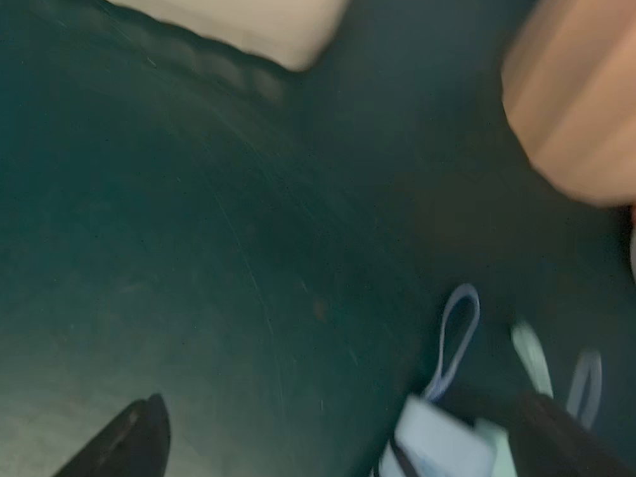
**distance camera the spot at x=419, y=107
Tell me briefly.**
Roughly 12.4 in from the viewpoint.

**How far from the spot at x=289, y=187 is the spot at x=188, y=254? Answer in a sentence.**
That's roughly 3.0 in.

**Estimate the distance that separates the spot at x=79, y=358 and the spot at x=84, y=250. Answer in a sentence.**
They're about 2.2 in apart.

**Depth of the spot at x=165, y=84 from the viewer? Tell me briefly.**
11.1 in from the camera.

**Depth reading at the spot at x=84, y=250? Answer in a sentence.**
The depth is 10.2 in.

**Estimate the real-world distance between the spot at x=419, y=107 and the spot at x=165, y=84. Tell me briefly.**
About 7.2 in apart.

